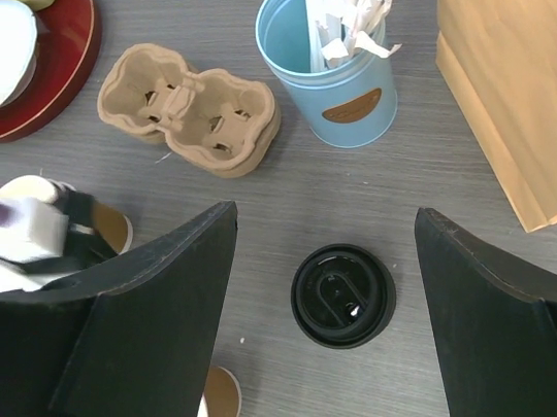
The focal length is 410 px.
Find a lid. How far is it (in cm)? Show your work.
Pixel: (342, 288)
Edge pixels: (305, 260), (378, 333)
Size in pixels = sqrt((378 - 305)^2 + (333 - 260)^2) = 103 px
True size ≈ 8.8 cm
Distance from the camera = focal length * true size / size in pixels = 410 * 8.8 / 103 = 35.0 cm
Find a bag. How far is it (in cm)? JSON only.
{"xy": [549, 20], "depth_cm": 20.2}
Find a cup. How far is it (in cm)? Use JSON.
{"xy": [347, 102], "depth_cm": 35.0}
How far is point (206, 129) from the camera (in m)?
0.452
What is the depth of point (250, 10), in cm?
54.1
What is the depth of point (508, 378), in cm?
7.4
